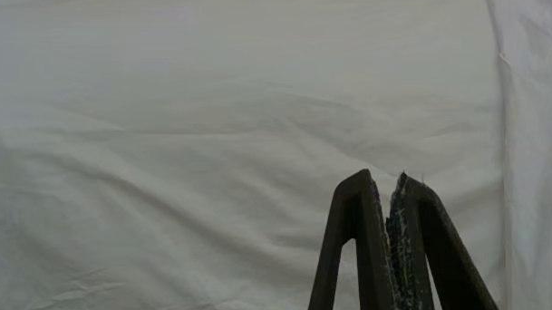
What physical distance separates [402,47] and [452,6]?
0.262 feet

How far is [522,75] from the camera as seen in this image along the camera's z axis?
498mm

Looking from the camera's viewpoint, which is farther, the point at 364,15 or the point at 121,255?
the point at 364,15

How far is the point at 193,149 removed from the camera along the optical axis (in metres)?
0.532

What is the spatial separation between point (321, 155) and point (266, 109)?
6.3 centimetres

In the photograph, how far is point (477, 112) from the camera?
19.94 inches

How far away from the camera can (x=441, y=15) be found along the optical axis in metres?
0.565

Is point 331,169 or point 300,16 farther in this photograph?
point 300,16

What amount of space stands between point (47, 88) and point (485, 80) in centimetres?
38.6

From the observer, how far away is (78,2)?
630 mm

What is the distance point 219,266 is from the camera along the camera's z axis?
0.536 meters

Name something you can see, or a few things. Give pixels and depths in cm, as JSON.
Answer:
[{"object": "duvet", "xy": [126, 161], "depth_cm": 53.4}]

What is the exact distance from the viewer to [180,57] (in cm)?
55.1

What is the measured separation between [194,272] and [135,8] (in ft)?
0.867

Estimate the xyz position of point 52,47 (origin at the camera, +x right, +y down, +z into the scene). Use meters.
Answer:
(-0.201, -0.095, 0.571)

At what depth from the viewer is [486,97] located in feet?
1.668

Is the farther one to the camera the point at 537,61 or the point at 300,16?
the point at 300,16

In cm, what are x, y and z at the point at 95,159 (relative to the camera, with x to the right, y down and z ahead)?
(-15.6, 0.5, 53.5)
